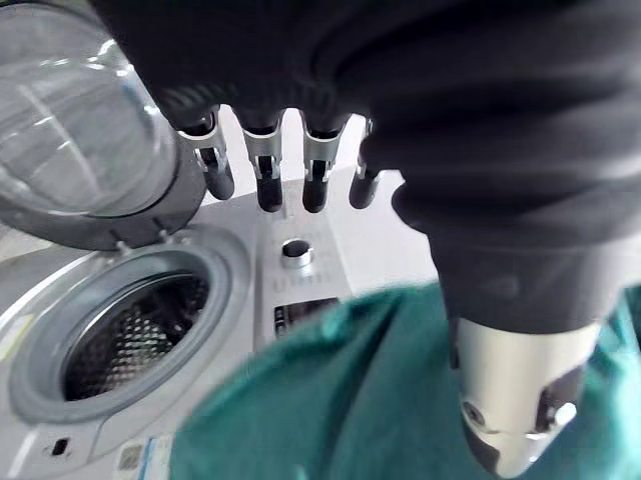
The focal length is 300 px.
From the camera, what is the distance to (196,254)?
0.490 meters

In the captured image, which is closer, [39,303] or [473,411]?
[473,411]

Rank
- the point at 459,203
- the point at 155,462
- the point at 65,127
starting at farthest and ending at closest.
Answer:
1. the point at 65,127
2. the point at 155,462
3. the point at 459,203

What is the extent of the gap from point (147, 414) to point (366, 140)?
1.142ft

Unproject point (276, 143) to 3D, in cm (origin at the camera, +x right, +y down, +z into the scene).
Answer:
(-2.5, -5.1, 14.5)

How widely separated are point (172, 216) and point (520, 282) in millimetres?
570

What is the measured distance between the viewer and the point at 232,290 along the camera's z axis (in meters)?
0.398

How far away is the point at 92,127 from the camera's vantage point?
1.498 feet

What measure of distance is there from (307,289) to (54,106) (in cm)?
43.8

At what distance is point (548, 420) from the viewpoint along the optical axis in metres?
0.080

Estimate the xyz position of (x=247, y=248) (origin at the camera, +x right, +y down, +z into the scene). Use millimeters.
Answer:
(-122, -1, 456)

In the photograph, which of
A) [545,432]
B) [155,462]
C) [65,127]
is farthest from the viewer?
[65,127]

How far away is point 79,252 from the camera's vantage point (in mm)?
586

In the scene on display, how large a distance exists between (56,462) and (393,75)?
41.7cm

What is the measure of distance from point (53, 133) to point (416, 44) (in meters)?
0.594

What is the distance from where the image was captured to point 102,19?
65 millimetres

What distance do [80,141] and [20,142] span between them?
7.6cm

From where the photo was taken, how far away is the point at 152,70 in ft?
0.255

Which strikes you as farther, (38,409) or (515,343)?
(38,409)

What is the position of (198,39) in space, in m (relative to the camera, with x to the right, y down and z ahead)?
(-0.028, -0.046, 0.066)

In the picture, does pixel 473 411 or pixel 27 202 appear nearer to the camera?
pixel 473 411

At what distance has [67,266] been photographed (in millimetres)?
564

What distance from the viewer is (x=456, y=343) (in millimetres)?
83
